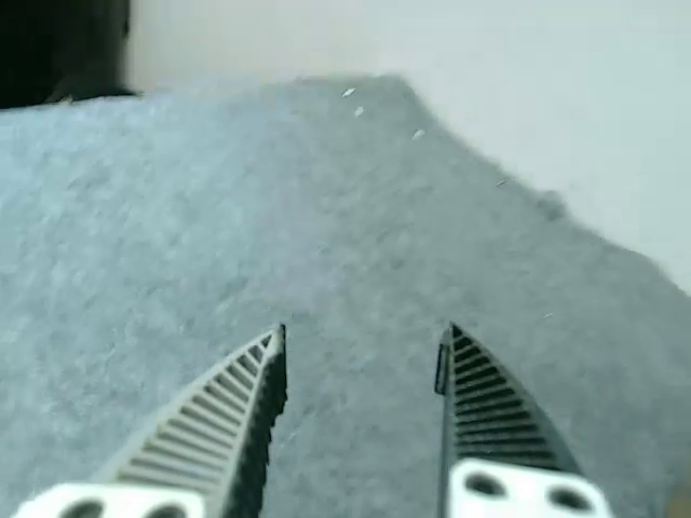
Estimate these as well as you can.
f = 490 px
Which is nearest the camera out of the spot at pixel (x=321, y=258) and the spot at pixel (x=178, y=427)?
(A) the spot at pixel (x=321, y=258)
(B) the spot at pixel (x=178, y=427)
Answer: B
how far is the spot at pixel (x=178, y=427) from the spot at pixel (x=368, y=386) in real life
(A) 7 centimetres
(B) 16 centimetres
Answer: B
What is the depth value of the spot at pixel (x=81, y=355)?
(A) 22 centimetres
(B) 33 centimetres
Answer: A
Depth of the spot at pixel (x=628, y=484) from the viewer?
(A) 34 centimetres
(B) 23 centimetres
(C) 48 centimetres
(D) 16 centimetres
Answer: B
